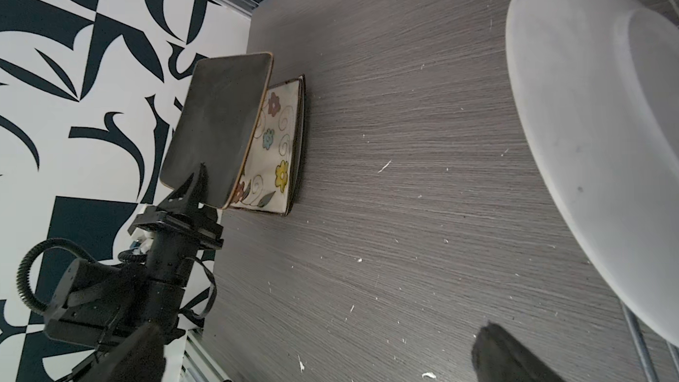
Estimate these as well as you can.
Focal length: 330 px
[request] the plain white plate at x=645, y=151 relative to the jaws, all three axes please
[reply] 5.0 in right; 1.2 in up; 2.0 in forward
